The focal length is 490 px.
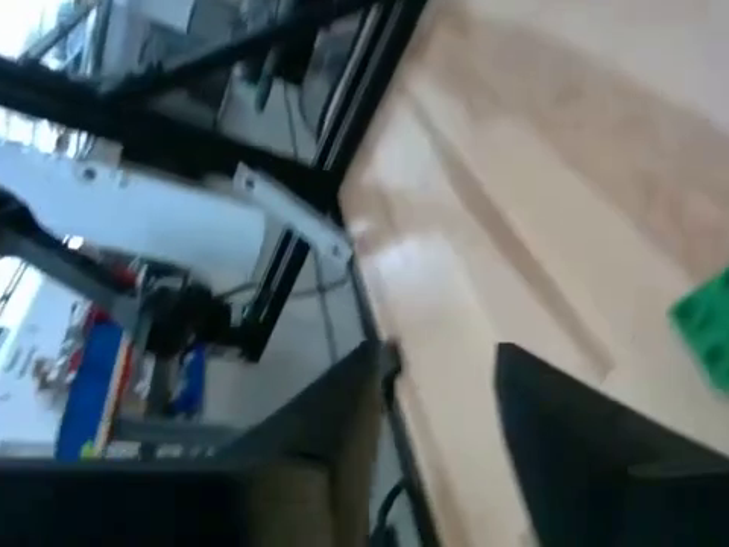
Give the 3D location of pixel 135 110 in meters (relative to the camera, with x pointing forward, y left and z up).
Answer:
(0.460, 0.207, 0.149)

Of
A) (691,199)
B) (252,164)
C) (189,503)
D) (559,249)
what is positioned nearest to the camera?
(189,503)

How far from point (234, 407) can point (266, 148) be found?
3357mm

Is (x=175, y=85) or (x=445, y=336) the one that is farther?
(x=175, y=85)

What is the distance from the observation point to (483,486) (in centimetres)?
24.5

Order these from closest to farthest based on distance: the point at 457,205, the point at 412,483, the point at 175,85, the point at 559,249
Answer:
the point at 559,249 < the point at 412,483 < the point at 457,205 < the point at 175,85

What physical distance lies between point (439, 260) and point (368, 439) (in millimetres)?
256

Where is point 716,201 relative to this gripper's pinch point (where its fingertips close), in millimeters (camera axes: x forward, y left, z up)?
(61, -110, 45)

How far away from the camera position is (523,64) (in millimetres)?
293

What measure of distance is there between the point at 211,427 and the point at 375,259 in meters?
3.15

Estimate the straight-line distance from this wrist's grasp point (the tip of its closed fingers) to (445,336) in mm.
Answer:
200

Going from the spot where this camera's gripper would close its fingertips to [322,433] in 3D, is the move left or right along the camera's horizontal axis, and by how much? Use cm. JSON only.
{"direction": "left", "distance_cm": 2.2}

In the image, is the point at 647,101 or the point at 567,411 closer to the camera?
the point at 567,411

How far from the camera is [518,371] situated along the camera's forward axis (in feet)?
0.29

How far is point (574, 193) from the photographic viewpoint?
9.16 inches

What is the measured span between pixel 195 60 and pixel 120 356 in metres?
3.23

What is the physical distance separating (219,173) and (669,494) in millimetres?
506

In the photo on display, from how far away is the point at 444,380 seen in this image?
0.30 m

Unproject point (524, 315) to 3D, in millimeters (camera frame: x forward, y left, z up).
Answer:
(246, -82, -21)

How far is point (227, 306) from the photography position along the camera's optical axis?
26.19 inches

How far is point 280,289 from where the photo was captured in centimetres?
63.3

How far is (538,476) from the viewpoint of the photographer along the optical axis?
8.0 cm

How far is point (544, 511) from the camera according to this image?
0.255ft

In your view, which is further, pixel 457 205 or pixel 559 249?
pixel 457 205

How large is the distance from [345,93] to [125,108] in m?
0.22

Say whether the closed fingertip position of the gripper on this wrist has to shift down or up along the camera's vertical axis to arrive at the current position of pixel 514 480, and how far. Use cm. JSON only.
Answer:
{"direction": "down", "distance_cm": 7.9}

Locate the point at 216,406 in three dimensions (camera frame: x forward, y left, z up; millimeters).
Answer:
(3767, 1108, -1000)
